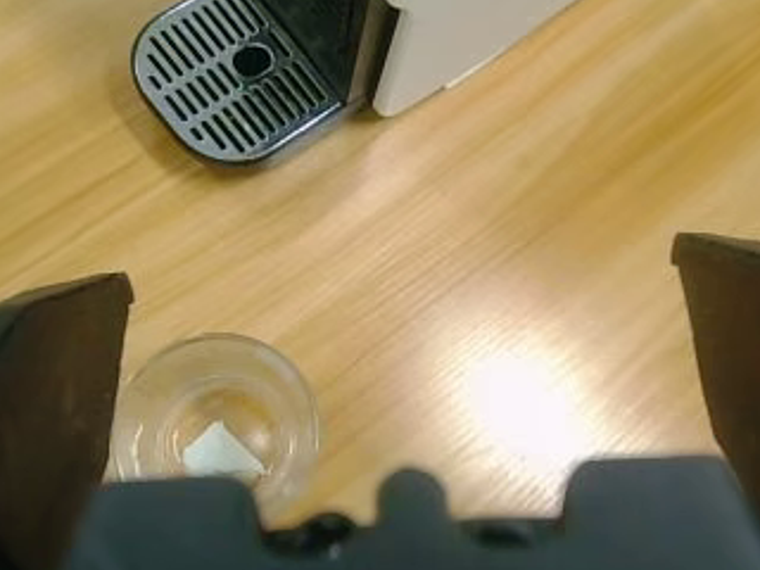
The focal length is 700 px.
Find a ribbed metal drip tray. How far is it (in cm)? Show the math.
Location: (219, 70)
Edge pixels: (170, 9), (281, 146)
Size in the image = sqrt((281 - 170)^2 + (146 - 9)^2) = 176 px
Actual size ≈ 8.2 cm
Depth = focal length * actual size / size in the image = 700 * 8.2 / 176 = 32.6 cm
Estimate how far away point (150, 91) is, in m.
0.321
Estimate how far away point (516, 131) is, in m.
0.383
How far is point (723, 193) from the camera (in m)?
0.402
